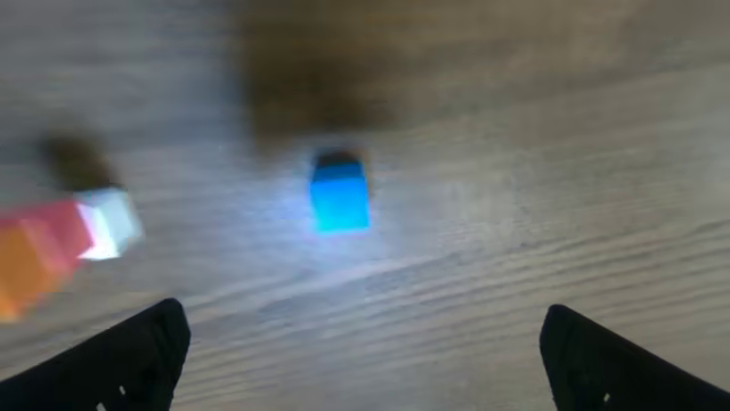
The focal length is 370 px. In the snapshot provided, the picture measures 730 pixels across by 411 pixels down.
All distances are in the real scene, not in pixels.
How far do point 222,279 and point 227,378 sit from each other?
0.238ft

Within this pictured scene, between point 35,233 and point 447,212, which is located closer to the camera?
point 35,233

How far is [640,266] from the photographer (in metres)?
0.225

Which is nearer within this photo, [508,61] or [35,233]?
[35,233]

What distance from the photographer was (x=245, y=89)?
177 mm

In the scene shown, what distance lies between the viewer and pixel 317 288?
0.217 m

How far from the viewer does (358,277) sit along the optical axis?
0.216 meters

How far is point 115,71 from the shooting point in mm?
171

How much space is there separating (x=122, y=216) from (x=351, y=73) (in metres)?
0.134

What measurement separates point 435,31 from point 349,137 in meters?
0.064

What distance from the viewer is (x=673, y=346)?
0.813ft

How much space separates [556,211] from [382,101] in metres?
0.115

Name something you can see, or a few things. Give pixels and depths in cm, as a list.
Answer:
- blue cube [339, 198]: 17.0 cm

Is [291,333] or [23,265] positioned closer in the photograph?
[23,265]

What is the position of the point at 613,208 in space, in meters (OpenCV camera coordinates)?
(0.142, -0.001, 0.210)

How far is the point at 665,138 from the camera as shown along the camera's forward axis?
197 mm

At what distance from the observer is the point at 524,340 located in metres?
0.239

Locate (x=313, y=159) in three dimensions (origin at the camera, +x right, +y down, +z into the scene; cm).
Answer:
(-2.5, -2.5, 19.0)
